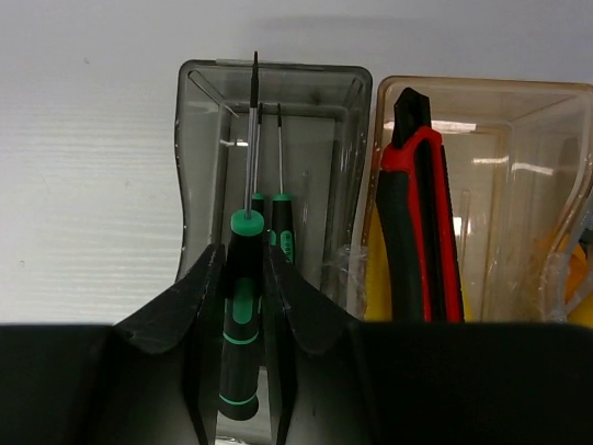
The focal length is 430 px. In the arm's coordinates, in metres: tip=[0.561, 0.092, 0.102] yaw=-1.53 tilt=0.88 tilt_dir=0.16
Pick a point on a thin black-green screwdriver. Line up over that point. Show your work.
Thin black-green screwdriver: pixel (282, 210)
Spot straight below the gripper: (243, 253)
Error right in the picture ≈ 0.008 m
Error up in the picture ≈ 0.013 m
Picture right, in the arm's axes = (cos(yaw), sin(yaw)) = (cos(-1.53), sin(-1.53)) = (0.041, -0.999)
Picture up, in the arm's axes = (-sin(yaw), cos(yaw)) = (0.999, 0.041)
Move = error right × picture right + error up × picture up = 0.008 × (0.041, -0.999) + 0.013 × (0.999, 0.041) = (0.013, -0.007) m
Target = tip + move = (0.561, 0.092) + (0.013, -0.007) = (0.574, 0.085) m
Length of the move = √(0.013² + (-0.007)²) = 0.015 m
Lined up before moving (within 0.02 m)? 0.015 < 0.02, so yes
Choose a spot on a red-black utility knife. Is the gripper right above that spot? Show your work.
Red-black utility knife: pixel (413, 200)
Spot straight below the gripper: (243, 253)
Error right in the picture ≈ 0.065 m
Error up in the picture ≈ 0.017 m
Picture right, in the arm's axes = (cos(yaw), sin(yaw)) = (cos(-1.53), sin(-1.53)) = (0.041, -0.999)
Picture up, in the arm's axes = (-sin(yaw), cos(yaw)) = (0.999, 0.041)
Move = error right × picture right + error up × picture up = 0.065 × (0.041, -0.999) + 0.017 × (0.999, 0.041) = (0.020, -0.064) m
Target = tip + move = (0.561, 0.092) + (0.020, -0.064) = (0.581, 0.028) m
Length of the move = √(0.020² + (-0.064)²) = 0.067 m
Lined up (within 0.02 m)? 0.067 ≥ 0.02, so no
